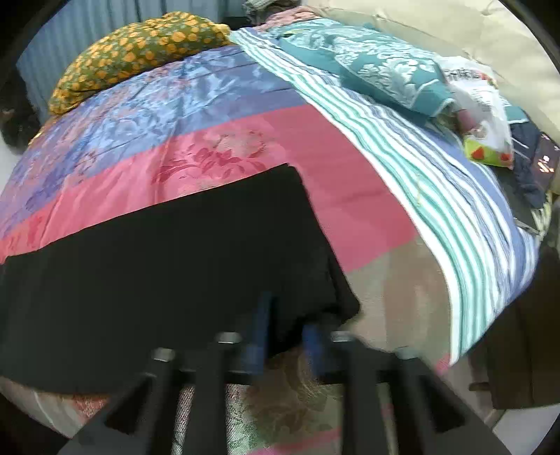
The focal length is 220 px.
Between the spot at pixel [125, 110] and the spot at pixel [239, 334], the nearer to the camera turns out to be the spot at pixel [239, 334].
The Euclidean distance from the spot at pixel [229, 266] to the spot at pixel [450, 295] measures 17 centimeters.
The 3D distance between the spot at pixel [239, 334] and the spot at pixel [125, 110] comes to 55 centimeters.
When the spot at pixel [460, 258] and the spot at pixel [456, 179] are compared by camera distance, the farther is the spot at pixel [456, 179].
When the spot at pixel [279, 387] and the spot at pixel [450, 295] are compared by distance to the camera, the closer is the spot at pixel [279, 387].
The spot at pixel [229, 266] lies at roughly 13 centimeters from the camera.
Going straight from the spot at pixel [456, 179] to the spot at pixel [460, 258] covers 12 centimeters.
